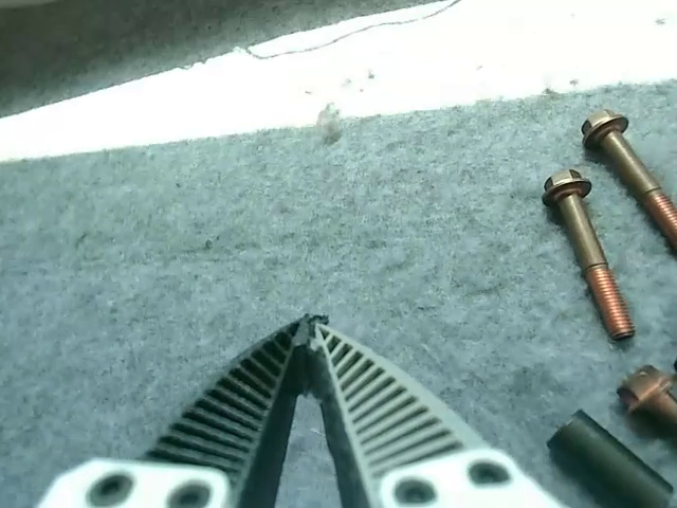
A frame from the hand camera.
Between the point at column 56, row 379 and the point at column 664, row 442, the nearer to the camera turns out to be the point at column 664, row 442.
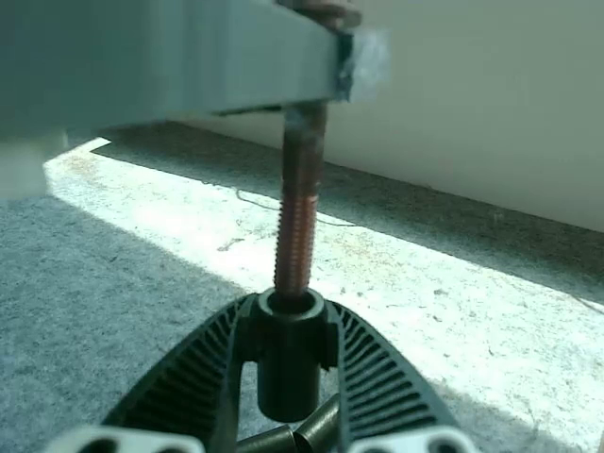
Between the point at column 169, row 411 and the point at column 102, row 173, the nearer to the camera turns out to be the point at column 169, row 411.
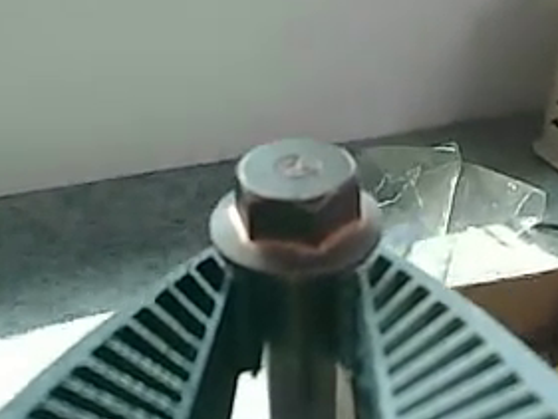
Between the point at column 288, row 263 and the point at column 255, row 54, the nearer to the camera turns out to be the point at column 288, row 263.
